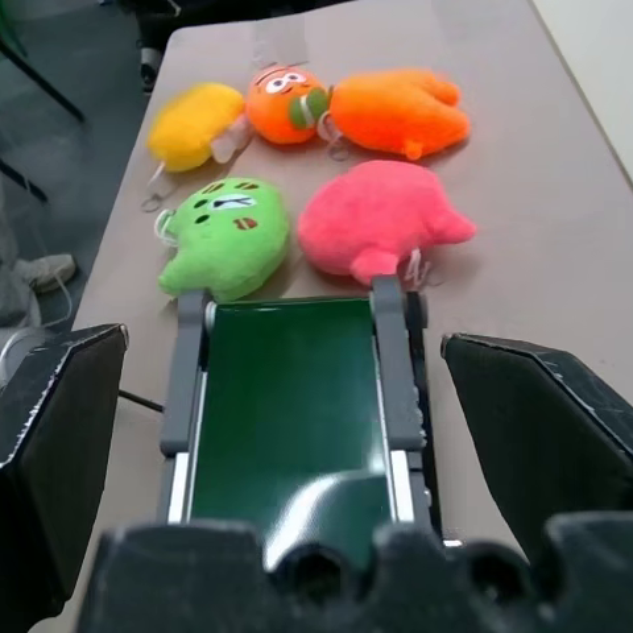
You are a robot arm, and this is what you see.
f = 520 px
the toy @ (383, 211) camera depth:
31.9 centimeters
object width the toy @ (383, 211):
9.5 centimeters
